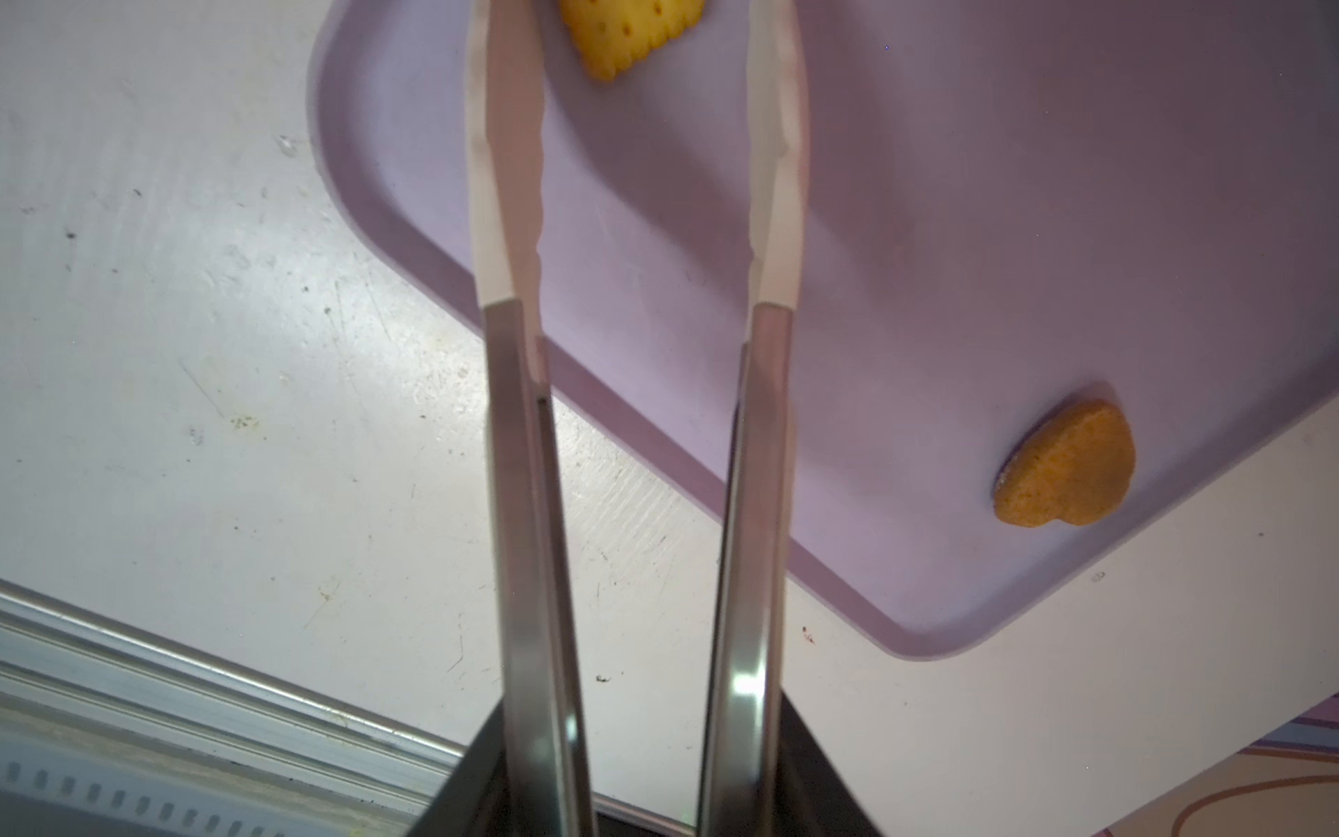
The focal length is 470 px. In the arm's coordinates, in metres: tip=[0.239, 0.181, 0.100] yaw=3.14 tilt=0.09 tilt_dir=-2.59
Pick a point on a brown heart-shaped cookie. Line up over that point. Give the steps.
Brown heart-shaped cookie: at (1065, 465)
Going straight down, the gripper lands at: (634, 453)
Error right in the image ≈ 0.166 m
Error up in the image ≈ -0.004 m
Image right, in the arm's axes = (cos(yaw), sin(yaw)) = (cos(3.14), sin(3.14)) = (-1.000, 0.002)
Image up, in the arm's axes = (-sin(yaw), cos(yaw)) = (-0.002, -1.000)
Move = error right × image right + error up × image up = 0.166 × (-1.000, 0.002) + (-0.004) × (-0.002, -1.000) = (-0.166, 0.004) m
Goal = tip + move = (0.239, 0.181) + (-0.166, 0.004) = (0.073, 0.185) m
Distance to move = √((-0.166)² + 0.004²) = 0.166 m
Lined up before moving (within 0.02 m)? 0.166 ≥ 0.02, so no
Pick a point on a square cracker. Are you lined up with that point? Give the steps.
Square cracker: at (629, 33)
Going straight down, the gripper lands at: (634, 453)
Error right in the image ≈ 0.000 m
Error up in the image ≈ 0.120 m
Image right, in the arm's axes = (cos(yaw), sin(yaw)) = (cos(3.14), sin(3.14)) = (-1.000, 0.002)
Image up, in the arm's axes = (-sin(yaw), cos(yaw)) = (-0.002, -1.000)
Move = error right × image right + error up × image up = 0.000 × (-1.000, 0.002) + 0.120 × (-0.002, -1.000) = (0.000, -0.120) m
Goal = tip + move = (0.239, 0.181) + (0.000, -0.120) = (0.239, 0.061) m
Distance to move = √(0.000² + (-0.120)²) = 0.120 m
Lined up (within 0.02 m)? 0.120 ≥ 0.02, so no
